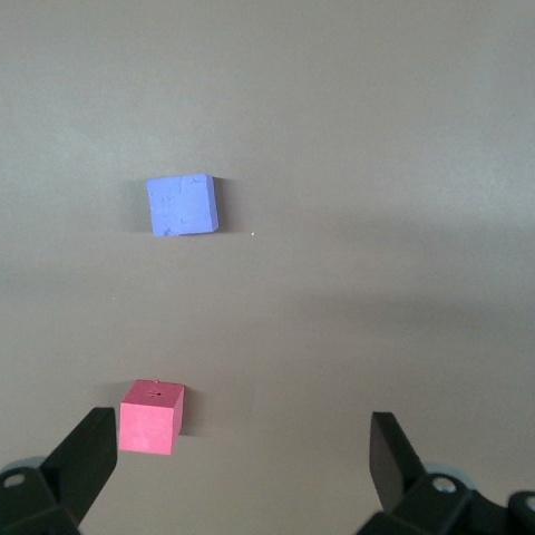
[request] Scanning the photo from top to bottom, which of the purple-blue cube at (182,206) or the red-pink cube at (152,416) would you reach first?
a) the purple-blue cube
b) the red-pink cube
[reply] a)
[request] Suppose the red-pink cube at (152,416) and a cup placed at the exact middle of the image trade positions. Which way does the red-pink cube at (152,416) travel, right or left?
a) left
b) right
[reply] b)
